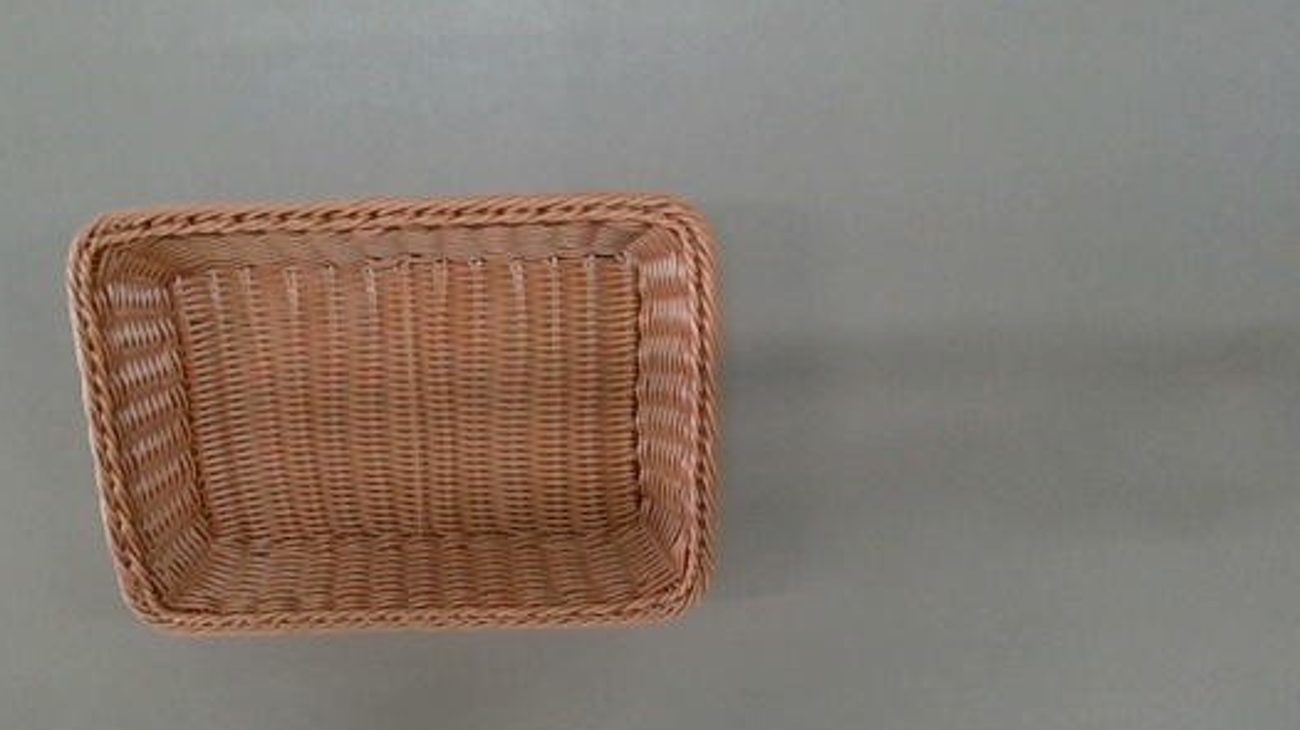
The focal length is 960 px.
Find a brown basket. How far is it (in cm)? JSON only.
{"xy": [377, 412], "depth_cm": 58.4}
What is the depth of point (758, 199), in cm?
55.0
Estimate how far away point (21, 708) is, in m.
0.64
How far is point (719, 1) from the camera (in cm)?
52.2
